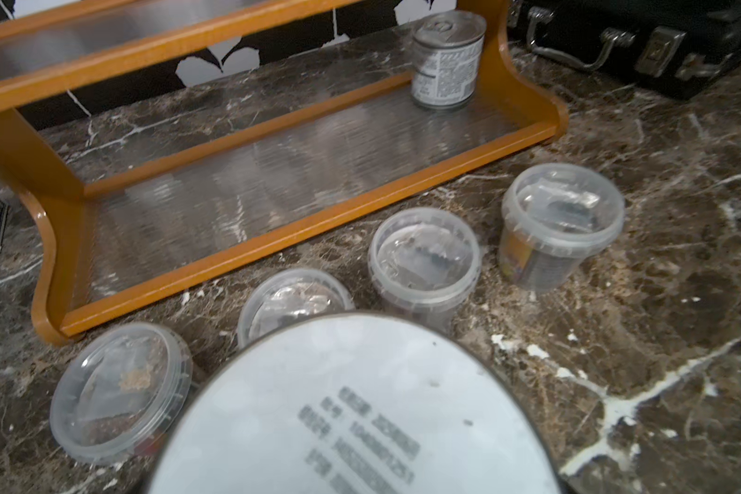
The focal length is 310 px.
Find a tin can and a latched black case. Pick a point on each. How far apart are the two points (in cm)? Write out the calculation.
Tin can: pixel (448, 59), depth ≈ 31.9 cm
Latched black case: pixel (642, 43), depth ≈ 34.6 cm
Offset across the image ≈ 22.5 cm
Depth offset = 34.6 - 31.9 = 2.7 cm
Distance = sqrt(offset across the image^2 + depth offset^2) = sqrt(22.5^2 + 2.7^2) = 22.7 cm
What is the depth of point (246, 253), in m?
0.266
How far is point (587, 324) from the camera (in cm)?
22.4
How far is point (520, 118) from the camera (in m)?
0.347
